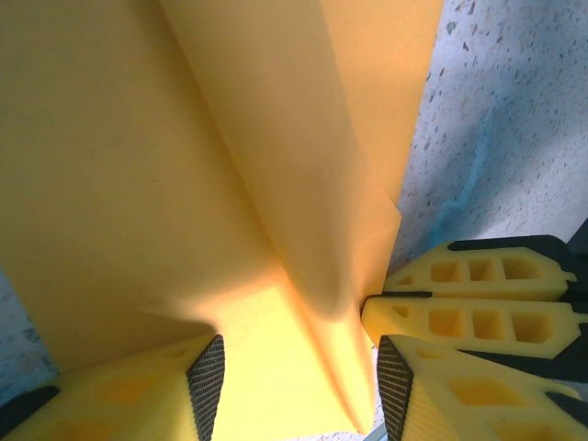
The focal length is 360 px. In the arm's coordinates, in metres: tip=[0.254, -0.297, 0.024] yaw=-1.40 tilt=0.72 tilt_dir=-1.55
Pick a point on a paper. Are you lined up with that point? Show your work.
Paper: pixel (138, 165)
Where the gripper would land if it went straight down: (269, 322)
Error right in the picture ≈ -0.023 m
Error up in the picture ≈ 0.055 m
Picture right, in the arm's axes = (cos(yaw), sin(yaw)) = (cos(-1.40), sin(-1.40)) = (0.170, -0.985)
Picture up, in the arm's axes = (-sin(yaw), cos(yaw)) = (0.985, 0.170)
Move = error right · picture right + error up · picture up = -0.023 · (0.170, -0.985) + 0.055 · (0.985, 0.170) = (0.050, 0.032) m
Target = tip + move = (0.254, -0.297) + (0.050, 0.032) = (0.304, -0.265) m
Distance to move = √(0.050² + 0.032²) = 0.059 m
Lined up (within 0.02 m)? 0.059 ≥ 0.02, so no
